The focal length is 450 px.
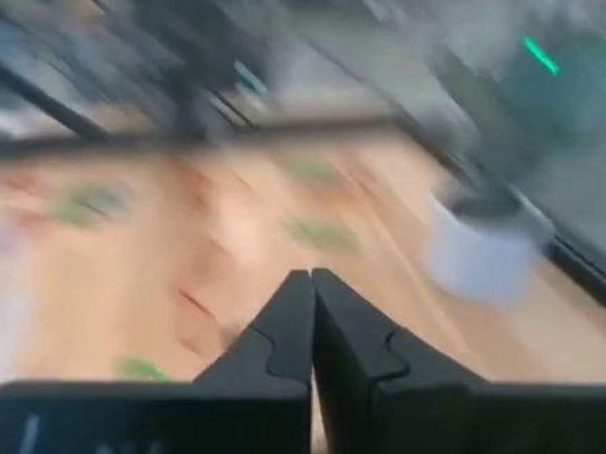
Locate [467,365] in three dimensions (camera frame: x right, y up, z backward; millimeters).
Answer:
(130, -110, -375)

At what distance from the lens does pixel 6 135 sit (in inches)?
25.54

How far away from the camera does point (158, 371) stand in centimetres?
34.5

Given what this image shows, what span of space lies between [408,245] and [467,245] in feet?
0.322

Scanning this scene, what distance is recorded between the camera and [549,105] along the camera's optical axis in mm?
376

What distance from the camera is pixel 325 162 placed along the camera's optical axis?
68.6cm

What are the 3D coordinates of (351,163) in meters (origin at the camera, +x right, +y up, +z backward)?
(0.071, 0.095, -0.686)

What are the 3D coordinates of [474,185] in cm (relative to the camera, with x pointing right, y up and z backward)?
(15.3, 3.7, -42.4)

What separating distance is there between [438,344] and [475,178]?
0.149m

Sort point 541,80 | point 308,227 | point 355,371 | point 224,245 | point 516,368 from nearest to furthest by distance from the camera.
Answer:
point 355,371, point 516,368, point 541,80, point 224,245, point 308,227

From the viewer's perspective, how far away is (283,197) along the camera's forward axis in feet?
1.938

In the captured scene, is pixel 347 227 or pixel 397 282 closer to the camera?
pixel 397 282

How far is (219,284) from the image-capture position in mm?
435

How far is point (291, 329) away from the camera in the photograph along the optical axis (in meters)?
0.075

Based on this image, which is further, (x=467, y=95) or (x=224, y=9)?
(x=224, y=9)

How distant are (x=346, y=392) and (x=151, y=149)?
0.682 m

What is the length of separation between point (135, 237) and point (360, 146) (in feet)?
1.316

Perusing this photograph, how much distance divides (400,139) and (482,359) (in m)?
0.470

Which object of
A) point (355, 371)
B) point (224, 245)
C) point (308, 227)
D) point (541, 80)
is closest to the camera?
point (355, 371)

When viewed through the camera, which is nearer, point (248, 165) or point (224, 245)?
point (224, 245)

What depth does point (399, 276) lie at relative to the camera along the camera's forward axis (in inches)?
18.31

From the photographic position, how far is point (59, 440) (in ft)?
0.107

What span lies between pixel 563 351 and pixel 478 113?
0.685 feet
